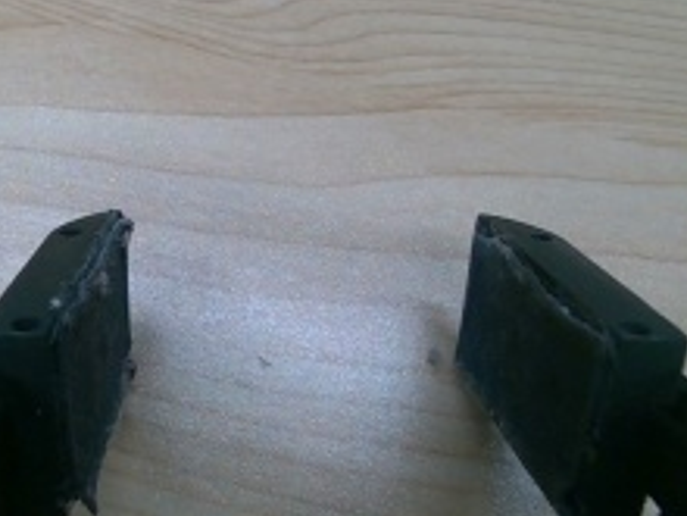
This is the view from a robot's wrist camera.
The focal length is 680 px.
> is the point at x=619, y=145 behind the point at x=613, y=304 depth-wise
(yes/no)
Yes
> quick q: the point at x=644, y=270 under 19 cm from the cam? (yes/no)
Yes
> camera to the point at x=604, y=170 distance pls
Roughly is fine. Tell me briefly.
It's 13 cm away.
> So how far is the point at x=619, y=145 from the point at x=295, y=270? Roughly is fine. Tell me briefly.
About 7 cm, straight-line.
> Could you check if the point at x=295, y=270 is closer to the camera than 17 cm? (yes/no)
Yes
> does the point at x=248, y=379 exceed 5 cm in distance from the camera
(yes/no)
Yes
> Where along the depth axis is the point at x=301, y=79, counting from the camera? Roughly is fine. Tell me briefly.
That's 14 cm.
